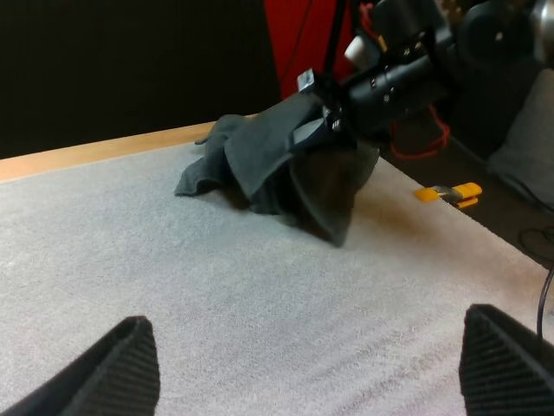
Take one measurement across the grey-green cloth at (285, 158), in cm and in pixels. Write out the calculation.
Physical size ≈ 22.9 cm
Edge pixels: (209, 134), (363, 183)
Apparent size = √((363 - 209)² + (183 - 134)²) = 162 px
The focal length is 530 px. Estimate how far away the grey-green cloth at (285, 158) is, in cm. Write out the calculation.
Depth = focal length × physical size / apparent size = 530 × 22.9 / 162 = 74.9 cm
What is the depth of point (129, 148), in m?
0.804
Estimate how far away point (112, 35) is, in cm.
101.4
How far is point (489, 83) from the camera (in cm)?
148.4
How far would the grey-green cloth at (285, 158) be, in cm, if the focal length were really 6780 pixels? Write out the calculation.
Depth = focal length × physical size / apparent size = 6780 × 22.9 / 162 = 958.4 cm
